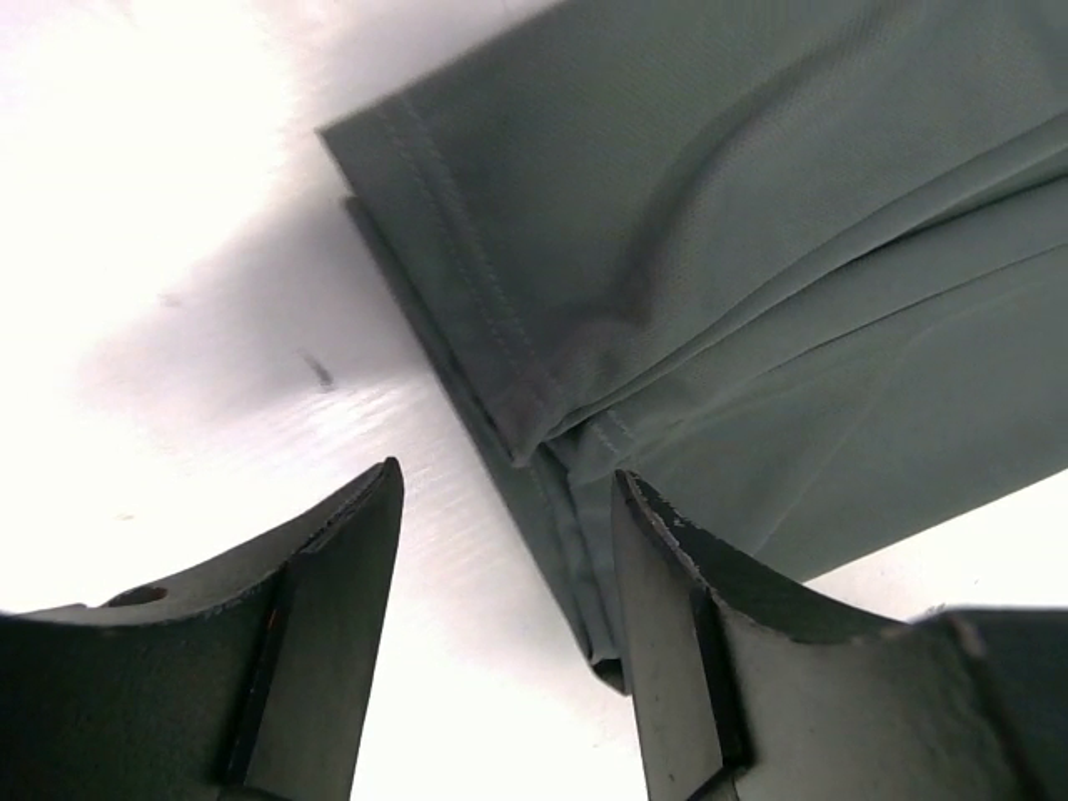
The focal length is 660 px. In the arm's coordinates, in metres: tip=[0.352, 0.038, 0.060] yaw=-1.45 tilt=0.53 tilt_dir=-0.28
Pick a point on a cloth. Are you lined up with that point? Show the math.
Cloth: pixel (728, 251)
Where the gripper would land: (483, 420)
Error right in the picture ≈ 0.070 m
Error up in the picture ≈ 0.043 m
Picture right, in the arm's axes = (cos(yaw), sin(yaw)) = (cos(-1.45), sin(-1.45)) = (0.121, -0.993)
Picture up, in the arm's axes = (-sin(yaw), cos(yaw)) = (0.993, 0.121)
Move = error right · picture right + error up · picture up = 0.070 · (0.121, -0.993) + 0.043 · (0.993, 0.121) = (0.051, -0.064) m
Goal = tip + move = (0.352, 0.038) + (0.051, -0.064) = (0.403, -0.026) m
Length of the move = √(0.051² + (-0.064)²) = 0.082 m
Lined up (within 0.02 m)? 0.082 ≥ 0.02, so no
